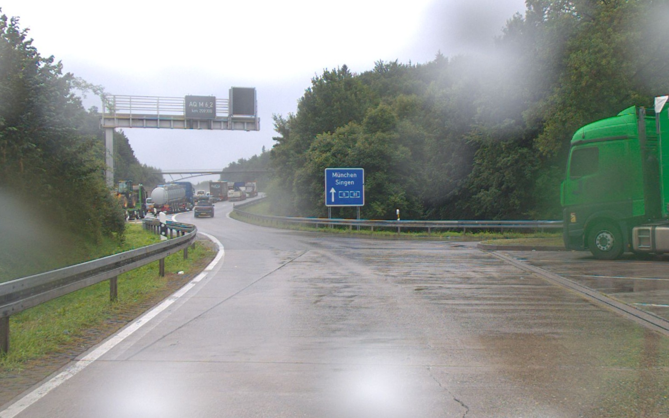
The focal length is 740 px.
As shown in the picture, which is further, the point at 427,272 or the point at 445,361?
the point at 427,272

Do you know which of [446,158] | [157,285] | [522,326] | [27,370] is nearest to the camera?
[27,370]

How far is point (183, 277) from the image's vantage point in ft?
49.9

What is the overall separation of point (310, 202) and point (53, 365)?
47.5 m

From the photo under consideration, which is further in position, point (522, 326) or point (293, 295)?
point (293, 295)

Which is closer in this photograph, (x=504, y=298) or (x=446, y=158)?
(x=504, y=298)

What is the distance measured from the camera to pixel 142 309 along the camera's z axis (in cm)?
1055

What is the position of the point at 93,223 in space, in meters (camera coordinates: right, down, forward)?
(-7.06, 0.41, 22.17)

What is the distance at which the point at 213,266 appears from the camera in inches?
700

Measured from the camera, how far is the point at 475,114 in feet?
193

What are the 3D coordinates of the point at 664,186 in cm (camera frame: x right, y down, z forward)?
(835, -55, 1854)

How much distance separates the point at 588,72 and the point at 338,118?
131 ft

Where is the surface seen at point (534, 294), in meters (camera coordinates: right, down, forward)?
(3.43, 1.40, 12.65)

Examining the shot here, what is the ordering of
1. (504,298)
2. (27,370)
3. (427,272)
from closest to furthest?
(27,370) < (504,298) < (427,272)

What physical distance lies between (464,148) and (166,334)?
52.6m

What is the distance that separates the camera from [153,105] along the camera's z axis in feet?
142

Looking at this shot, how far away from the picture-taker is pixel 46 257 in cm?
1658

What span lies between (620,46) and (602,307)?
13.3m

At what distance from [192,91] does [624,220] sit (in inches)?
1149

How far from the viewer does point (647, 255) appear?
18.9m

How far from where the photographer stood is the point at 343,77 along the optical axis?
61.5 m

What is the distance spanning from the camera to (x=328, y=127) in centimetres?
6128

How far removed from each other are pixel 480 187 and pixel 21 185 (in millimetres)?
43314
